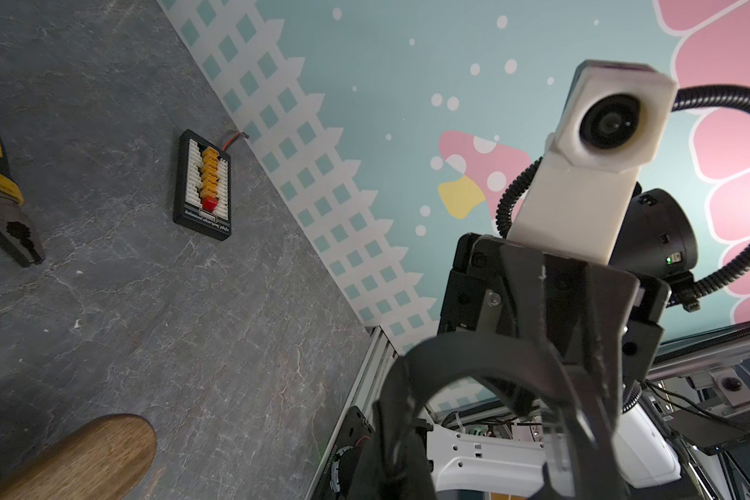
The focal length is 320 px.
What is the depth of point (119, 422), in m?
0.212
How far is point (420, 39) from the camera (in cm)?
50.4
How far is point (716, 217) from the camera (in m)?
0.504
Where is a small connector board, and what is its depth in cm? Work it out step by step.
Pixel: (202, 179)
Endpoints: (176, 184), (229, 184)
Span in pixels = 229 - 176 = 53 px
Actual span ≈ 7.2 cm
Depth = focal length * actual span / span in pixels = 320 * 7.2 / 53 = 43.5 cm
